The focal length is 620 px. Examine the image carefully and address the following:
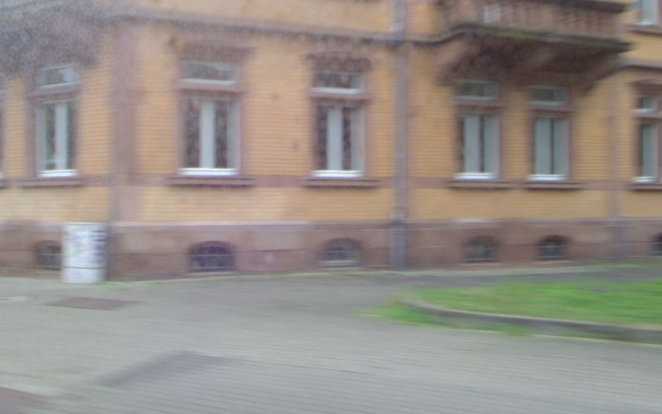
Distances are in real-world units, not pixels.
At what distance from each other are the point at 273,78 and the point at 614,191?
877 centimetres

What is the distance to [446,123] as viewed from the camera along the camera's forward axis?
1361 centimetres

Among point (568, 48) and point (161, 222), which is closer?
point (161, 222)

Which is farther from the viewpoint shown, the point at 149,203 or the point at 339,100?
the point at 339,100

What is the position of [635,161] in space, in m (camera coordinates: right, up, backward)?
(7.27, 1.07, -16.22)

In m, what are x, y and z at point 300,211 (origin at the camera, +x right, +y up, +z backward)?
(-0.62, -0.08, -12.31)

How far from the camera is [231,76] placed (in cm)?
1182

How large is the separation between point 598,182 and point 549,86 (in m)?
2.43

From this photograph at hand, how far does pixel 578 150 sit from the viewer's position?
1524cm

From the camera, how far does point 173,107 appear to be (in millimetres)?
11155

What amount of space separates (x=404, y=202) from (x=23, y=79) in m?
8.02

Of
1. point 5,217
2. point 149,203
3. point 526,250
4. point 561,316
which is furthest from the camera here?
point 526,250

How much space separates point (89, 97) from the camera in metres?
11.0

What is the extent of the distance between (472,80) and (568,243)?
4.25 metres

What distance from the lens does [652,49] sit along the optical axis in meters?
16.4

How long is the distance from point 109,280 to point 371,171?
18.4 ft

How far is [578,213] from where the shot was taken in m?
15.2

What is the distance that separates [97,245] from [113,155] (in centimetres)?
158

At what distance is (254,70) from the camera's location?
467 inches

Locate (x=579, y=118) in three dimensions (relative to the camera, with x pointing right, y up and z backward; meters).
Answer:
(5.62, 1.96, -15.23)

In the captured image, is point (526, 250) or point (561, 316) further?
point (526, 250)

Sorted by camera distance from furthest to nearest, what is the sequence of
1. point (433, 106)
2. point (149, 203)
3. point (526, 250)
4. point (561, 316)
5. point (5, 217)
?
point (526, 250) > point (433, 106) > point (5, 217) > point (149, 203) > point (561, 316)

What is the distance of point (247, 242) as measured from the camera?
11726 millimetres
